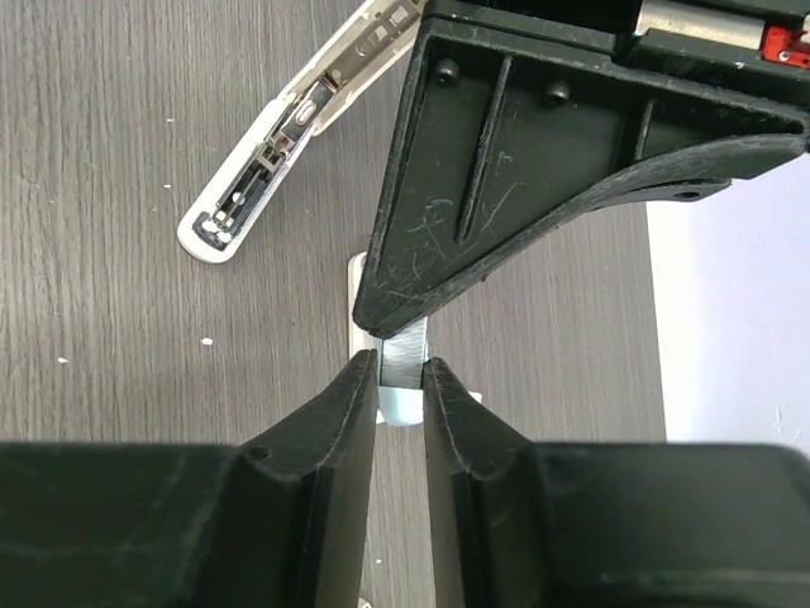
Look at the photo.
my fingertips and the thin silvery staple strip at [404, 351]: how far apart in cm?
0.8 cm
